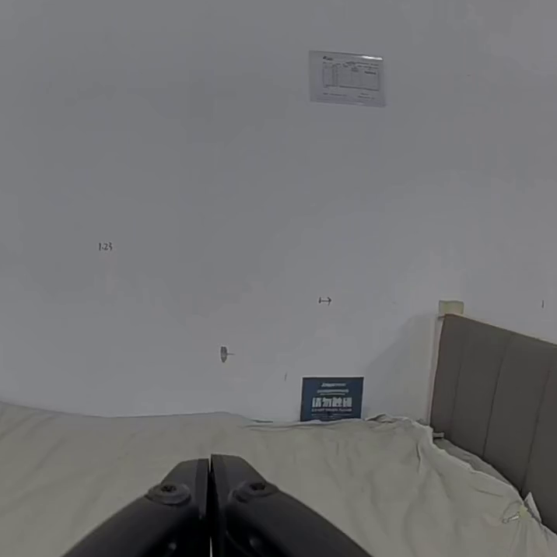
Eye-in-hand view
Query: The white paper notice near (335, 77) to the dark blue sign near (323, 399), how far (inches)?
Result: 36.6 inches
